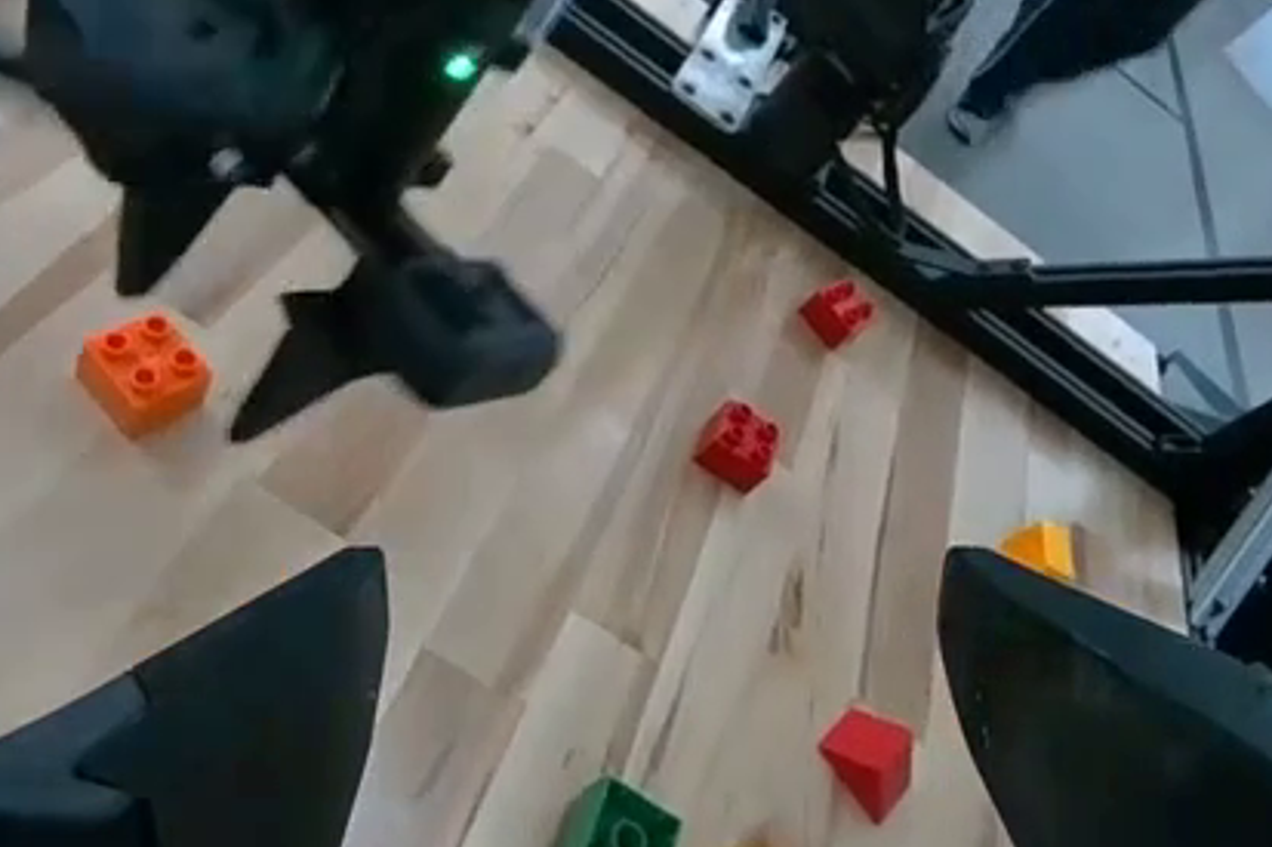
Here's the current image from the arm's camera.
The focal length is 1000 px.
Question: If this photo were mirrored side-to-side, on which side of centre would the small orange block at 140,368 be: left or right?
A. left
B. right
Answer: B.

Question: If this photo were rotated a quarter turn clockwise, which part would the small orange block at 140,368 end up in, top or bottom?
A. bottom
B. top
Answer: B.

